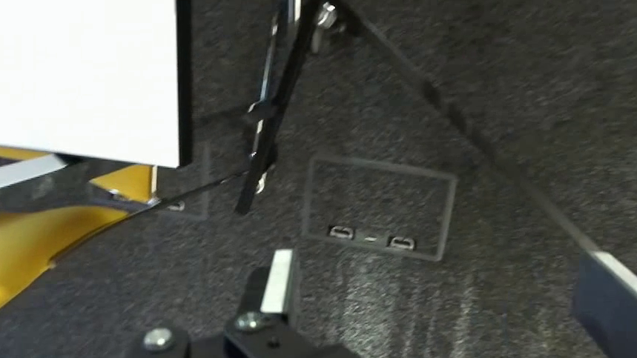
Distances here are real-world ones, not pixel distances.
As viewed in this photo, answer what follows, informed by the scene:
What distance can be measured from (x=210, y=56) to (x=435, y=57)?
0.53 meters

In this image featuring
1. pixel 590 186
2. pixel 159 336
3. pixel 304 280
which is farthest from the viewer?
pixel 304 280

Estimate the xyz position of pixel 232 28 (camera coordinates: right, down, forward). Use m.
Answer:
(-0.198, -0.347, 1.201)

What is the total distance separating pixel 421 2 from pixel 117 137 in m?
0.80

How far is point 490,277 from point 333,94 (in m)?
0.57

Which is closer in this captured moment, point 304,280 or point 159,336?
point 159,336

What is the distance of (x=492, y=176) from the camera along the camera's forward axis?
3.665 feet

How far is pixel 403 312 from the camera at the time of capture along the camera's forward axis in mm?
1257

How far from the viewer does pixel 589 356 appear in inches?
45.62

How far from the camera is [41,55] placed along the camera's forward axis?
459 millimetres

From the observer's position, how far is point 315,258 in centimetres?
128.3

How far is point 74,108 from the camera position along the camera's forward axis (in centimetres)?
46.3

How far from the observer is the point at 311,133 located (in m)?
1.21

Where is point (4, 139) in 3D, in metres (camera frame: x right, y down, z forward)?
(-0.297, -0.037, 0.493)

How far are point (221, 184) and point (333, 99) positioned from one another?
1.171 ft

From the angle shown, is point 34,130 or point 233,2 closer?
point 34,130

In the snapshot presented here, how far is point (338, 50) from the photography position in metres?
1.14

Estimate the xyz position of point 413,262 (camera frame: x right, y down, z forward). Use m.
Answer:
(0.231, 0.203, 1.219)

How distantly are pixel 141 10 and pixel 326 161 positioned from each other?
0.81 m

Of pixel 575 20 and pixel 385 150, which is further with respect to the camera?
pixel 385 150

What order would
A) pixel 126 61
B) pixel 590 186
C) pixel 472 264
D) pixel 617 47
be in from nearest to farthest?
pixel 126 61
pixel 617 47
pixel 590 186
pixel 472 264

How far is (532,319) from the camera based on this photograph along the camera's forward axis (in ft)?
3.86

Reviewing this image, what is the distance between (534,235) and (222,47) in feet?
2.75
